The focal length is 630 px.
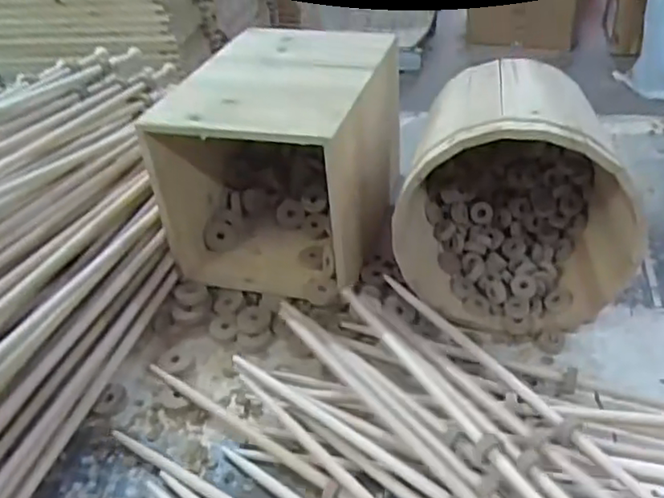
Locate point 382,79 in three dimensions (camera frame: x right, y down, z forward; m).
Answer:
(0.057, -0.191, 0.709)

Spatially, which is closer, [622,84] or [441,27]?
[622,84]

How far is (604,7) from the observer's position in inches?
92.27

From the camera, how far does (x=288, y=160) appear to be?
0.79m

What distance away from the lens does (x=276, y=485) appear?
537 mm

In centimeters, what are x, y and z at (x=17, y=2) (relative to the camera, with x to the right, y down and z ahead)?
(-55.4, -43.7, 116.1)

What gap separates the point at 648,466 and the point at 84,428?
0.49m

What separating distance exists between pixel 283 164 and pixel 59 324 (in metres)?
0.32

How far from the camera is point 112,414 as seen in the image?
0.61m

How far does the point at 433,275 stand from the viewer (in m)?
0.67

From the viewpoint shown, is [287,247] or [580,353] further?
[287,247]

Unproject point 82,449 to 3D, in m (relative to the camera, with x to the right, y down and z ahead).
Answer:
(-0.224, 0.180, 0.586)

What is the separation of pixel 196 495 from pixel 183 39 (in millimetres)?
923

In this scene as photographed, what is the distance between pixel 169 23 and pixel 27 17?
0.924ft

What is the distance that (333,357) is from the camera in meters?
0.57

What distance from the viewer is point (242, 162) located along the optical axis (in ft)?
2.55

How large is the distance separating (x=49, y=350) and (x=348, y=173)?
1.045 ft

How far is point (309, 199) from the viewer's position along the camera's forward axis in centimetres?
76.8

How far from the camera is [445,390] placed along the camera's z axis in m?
0.53

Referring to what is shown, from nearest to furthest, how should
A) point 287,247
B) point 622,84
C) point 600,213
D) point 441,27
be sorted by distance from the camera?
1. point 600,213
2. point 287,247
3. point 622,84
4. point 441,27

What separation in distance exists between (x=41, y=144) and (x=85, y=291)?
20.9cm

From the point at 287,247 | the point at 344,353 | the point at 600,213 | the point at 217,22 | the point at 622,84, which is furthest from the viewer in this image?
the point at 622,84
